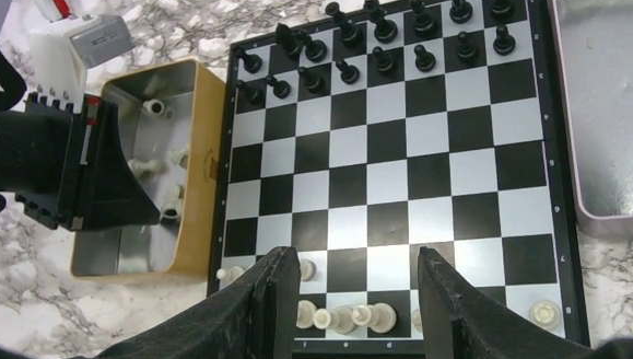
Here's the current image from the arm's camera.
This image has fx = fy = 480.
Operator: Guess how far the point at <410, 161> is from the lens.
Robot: ~34.2 centimeters
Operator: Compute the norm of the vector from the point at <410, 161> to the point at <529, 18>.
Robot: ~13.6 centimeters
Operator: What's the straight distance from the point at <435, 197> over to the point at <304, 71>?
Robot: ~15.3 centimeters
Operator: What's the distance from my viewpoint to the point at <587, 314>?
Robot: ~27.2 centimeters
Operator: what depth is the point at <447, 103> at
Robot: ~34.1 centimeters
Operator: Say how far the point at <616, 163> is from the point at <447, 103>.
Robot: ~12.1 centimeters
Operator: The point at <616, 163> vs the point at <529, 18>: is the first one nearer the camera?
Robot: yes
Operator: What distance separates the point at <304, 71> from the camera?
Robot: ~39.4 centimeters
